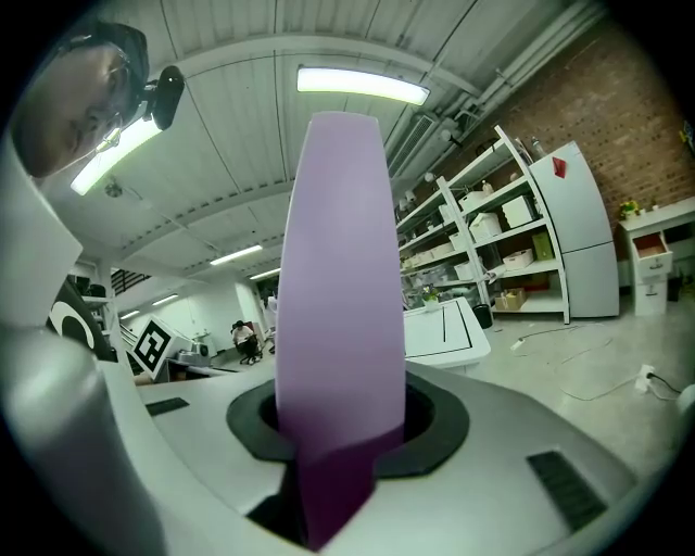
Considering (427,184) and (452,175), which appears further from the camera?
(427,184)

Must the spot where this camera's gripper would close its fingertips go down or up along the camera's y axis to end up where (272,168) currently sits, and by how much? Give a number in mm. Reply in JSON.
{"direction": "up", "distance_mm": 1606}

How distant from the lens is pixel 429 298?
80.2cm

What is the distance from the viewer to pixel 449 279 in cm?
244.8

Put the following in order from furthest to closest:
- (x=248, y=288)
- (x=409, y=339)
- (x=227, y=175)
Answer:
(x=248, y=288)
(x=227, y=175)
(x=409, y=339)

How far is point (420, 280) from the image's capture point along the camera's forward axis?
3.00 meters

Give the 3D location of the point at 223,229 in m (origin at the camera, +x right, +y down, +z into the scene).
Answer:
(-2.649, -0.969, 2.897)

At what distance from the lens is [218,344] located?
15.048ft

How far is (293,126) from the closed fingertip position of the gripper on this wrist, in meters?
2.36

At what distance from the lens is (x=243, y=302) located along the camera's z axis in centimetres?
531.0

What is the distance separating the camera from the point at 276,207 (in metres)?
3.01

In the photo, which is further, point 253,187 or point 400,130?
point 253,187

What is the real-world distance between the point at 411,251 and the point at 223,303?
20.396 feet

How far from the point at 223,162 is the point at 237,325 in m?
4.09

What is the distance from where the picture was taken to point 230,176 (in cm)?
179.4

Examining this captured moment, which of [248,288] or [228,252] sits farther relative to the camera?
[248,288]

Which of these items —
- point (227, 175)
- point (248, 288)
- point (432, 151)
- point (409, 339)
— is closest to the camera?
point (409, 339)

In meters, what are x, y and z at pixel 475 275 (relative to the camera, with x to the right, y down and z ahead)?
(1.678, -0.005, 1.875)

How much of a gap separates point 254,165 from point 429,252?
3.01 metres

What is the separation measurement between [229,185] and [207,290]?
469.3cm

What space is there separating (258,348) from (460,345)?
18.216 ft

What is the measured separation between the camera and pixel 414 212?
268.5 centimetres

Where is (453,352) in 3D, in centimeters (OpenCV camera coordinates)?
(31.0, 22.8, 41.4)

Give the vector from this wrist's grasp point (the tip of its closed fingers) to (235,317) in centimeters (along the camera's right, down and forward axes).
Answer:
(-390.4, 139.1, 478.7)

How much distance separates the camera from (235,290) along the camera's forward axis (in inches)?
197.48

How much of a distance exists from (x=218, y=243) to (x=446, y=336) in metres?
4.58

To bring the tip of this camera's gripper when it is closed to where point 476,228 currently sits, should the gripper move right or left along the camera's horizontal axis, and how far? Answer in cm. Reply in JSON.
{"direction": "right", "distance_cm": 157.3}
